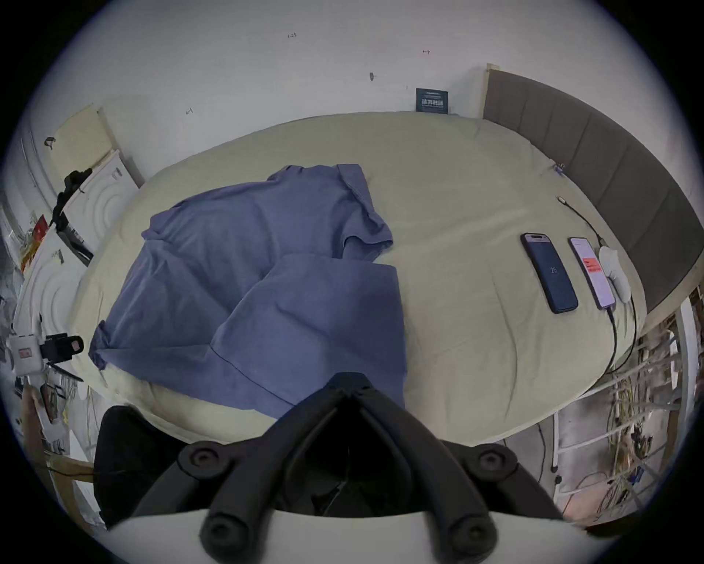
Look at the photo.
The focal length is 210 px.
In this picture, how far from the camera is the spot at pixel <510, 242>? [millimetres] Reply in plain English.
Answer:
From the lens, the spot at pixel <510, 242> is about 279 millimetres away.
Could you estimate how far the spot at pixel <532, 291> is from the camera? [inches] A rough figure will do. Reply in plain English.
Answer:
The spot at pixel <532, 291> is at a depth of 9 inches.
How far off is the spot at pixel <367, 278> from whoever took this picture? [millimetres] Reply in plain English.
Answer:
The spot at pixel <367, 278> lies at roughly 239 millimetres from the camera.
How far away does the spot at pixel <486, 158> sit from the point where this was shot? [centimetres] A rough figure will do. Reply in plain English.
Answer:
The z-distance from the camera to the spot at pixel <486, 158> is 42 centimetres.
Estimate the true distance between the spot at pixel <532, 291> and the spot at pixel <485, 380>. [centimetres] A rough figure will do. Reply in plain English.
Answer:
Straight-line distance, the spot at pixel <532, 291> to the spot at pixel <485, 380>: 16 centimetres.
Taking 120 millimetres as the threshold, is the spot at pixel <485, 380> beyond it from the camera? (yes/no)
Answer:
Yes
